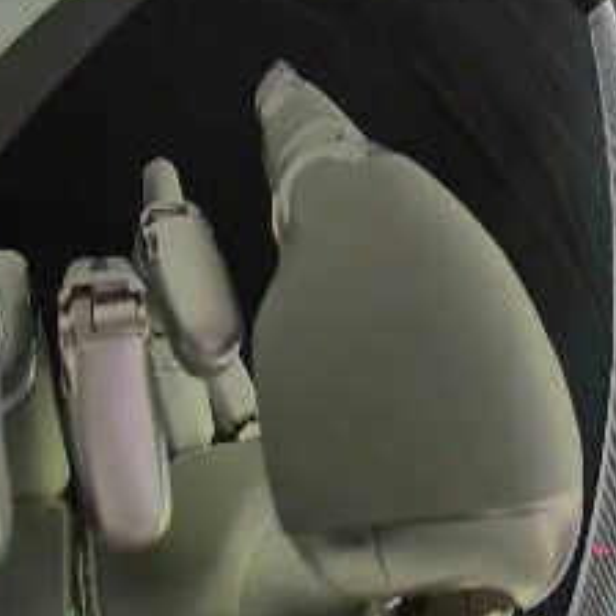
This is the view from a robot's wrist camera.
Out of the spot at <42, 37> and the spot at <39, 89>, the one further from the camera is the spot at <39, 89>.
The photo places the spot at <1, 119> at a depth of 20.0 centimeters.
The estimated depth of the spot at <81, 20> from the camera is 22.3 centimeters.
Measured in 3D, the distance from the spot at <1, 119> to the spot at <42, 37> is 6.0 centimeters.
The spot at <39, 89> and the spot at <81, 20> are 5.7 centimeters apart.
